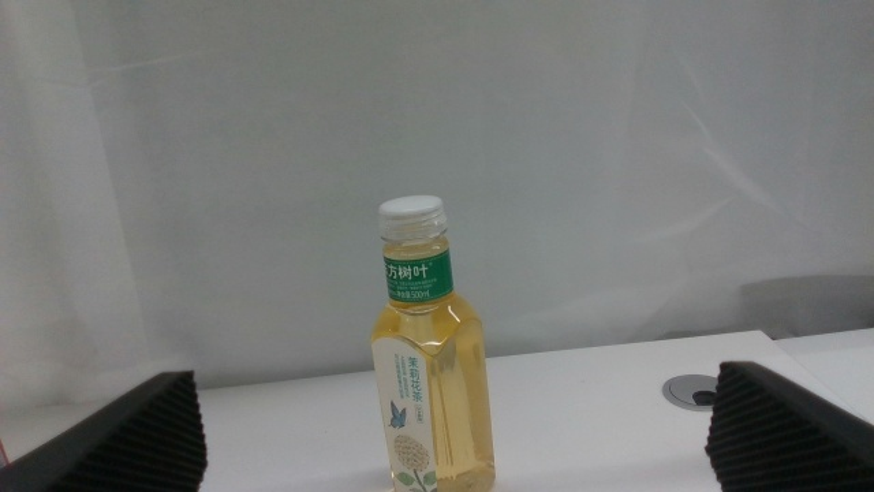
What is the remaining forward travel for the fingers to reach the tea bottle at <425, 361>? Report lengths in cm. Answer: Something like 20.9 cm.
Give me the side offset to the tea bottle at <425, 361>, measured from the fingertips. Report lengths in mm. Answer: That's 12 mm to the left.
